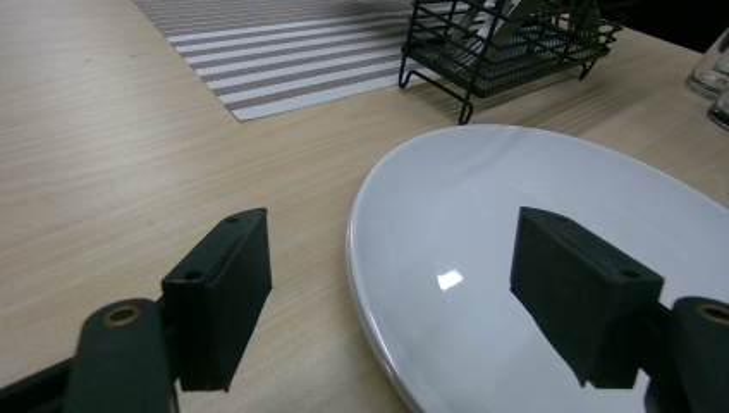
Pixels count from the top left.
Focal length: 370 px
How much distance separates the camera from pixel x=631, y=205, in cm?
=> 21.0 cm
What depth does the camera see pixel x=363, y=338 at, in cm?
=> 14.3 cm
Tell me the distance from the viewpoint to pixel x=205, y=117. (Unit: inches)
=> 9.3 in
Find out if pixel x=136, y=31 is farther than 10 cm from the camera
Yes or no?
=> yes
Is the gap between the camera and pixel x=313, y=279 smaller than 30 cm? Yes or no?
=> yes
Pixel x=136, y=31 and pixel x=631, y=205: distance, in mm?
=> 393 mm
